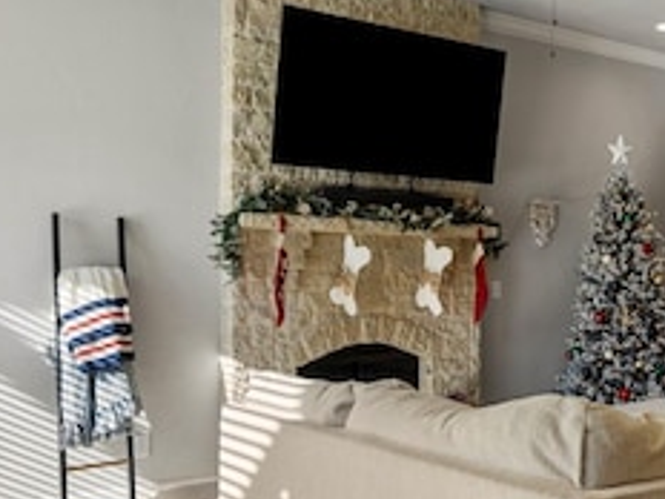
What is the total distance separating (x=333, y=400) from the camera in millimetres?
2369

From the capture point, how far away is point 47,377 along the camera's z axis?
4.85 metres

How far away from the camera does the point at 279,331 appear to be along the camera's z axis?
5.21 metres

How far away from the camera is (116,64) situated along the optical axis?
5.05 meters

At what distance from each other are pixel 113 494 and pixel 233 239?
1.48 metres

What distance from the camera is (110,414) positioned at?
4735mm

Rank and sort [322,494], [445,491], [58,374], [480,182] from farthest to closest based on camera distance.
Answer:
[480,182] → [58,374] → [322,494] → [445,491]

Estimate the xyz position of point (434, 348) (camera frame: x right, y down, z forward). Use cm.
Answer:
(68, 65, 569)

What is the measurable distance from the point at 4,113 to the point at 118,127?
1.68 ft

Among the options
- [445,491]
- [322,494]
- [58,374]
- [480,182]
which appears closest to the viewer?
[445,491]

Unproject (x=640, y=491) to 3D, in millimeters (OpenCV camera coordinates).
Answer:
(553, 441, 1479)

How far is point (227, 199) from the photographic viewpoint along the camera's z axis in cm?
515

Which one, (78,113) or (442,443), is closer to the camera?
(442,443)

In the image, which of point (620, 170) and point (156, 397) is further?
point (620, 170)

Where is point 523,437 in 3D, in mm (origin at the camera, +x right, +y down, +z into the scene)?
(370, 367, 1648)

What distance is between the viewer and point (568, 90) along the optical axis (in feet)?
21.1

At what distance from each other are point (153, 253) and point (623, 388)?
3069mm

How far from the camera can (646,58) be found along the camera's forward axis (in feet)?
22.1

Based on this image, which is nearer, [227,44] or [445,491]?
[445,491]

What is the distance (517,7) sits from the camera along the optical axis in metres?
5.93

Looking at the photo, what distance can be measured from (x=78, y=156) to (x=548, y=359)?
3394 mm

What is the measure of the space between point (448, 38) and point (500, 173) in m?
1.04

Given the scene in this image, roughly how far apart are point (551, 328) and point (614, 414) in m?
4.88
